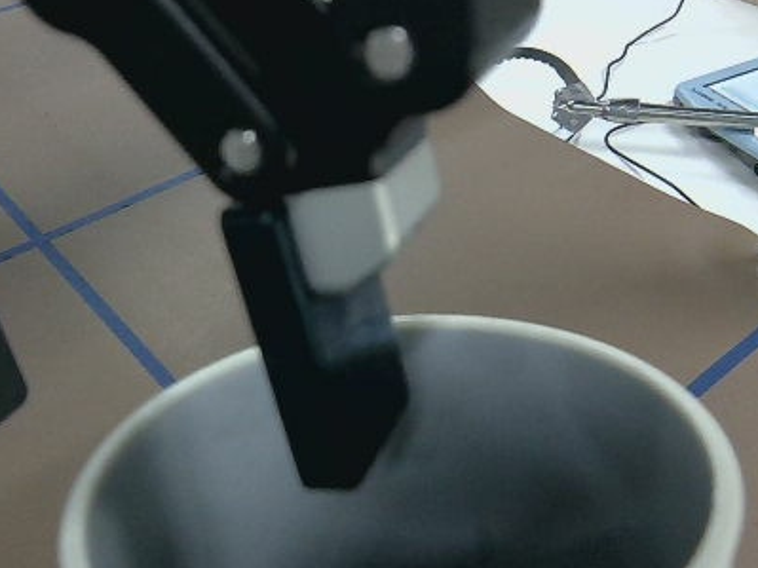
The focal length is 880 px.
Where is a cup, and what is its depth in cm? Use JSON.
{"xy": [525, 563], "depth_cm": 13.4}
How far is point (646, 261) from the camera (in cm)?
62.2
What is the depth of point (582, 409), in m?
0.123
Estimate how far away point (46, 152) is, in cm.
74.0
